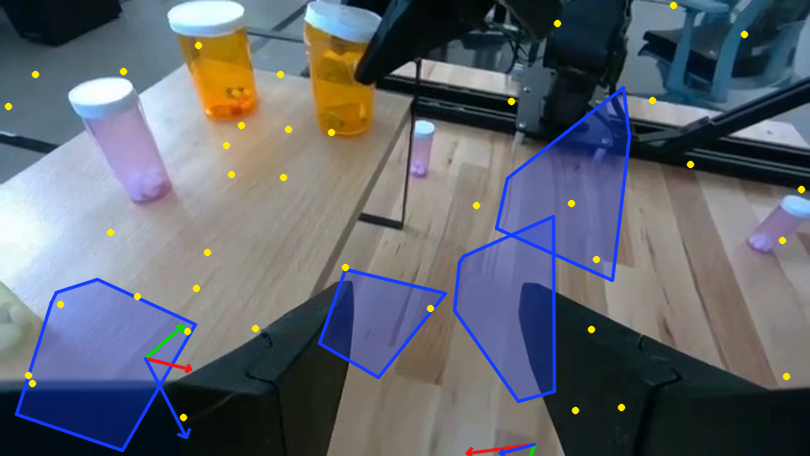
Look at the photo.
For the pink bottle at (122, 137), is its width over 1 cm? yes
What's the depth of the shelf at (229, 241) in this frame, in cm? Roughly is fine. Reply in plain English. 21 cm, roughly.
